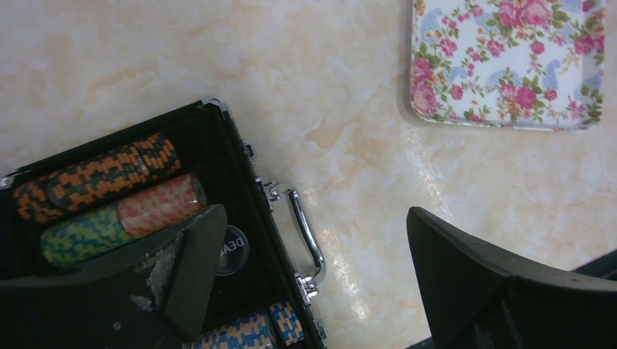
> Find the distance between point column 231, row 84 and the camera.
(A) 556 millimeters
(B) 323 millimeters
B
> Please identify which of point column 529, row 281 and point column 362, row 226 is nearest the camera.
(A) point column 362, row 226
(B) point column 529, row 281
B
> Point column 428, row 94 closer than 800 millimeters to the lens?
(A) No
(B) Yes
B
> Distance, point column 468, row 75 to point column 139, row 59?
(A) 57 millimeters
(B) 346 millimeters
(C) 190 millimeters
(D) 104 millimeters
B
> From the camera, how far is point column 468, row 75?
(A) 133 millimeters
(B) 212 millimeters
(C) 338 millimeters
C
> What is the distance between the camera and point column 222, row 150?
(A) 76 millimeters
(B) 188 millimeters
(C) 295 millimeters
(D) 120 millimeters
C
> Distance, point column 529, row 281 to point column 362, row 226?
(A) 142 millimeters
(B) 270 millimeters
B
